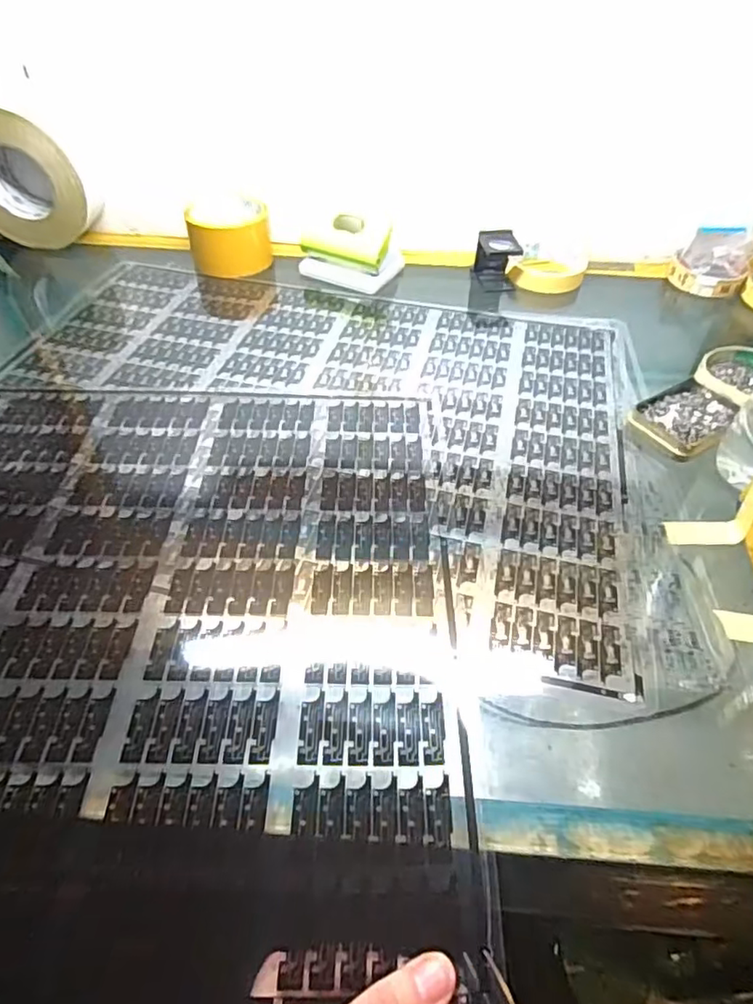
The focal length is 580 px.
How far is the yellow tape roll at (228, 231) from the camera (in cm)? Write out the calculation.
Endpoints: (187, 235), (270, 235)
Actual size ≈ 9.3 cm
Size in pixels = 270 - 187 = 83 px
Distance = focal length × actual size / size in pixels = 580 × 9.3 / 83 = 65.0 cm
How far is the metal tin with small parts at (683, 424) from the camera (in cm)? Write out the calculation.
Endpoints: (648, 397), (711, 446)
Actual size ≈ 6.6 cm
Size in pixels = √((711 - 648)² + (446 - 397)²) = 80 px
Distance = focal length × actual size / size in pixels = 580 × 6.6 / 80 = 47.9 cm
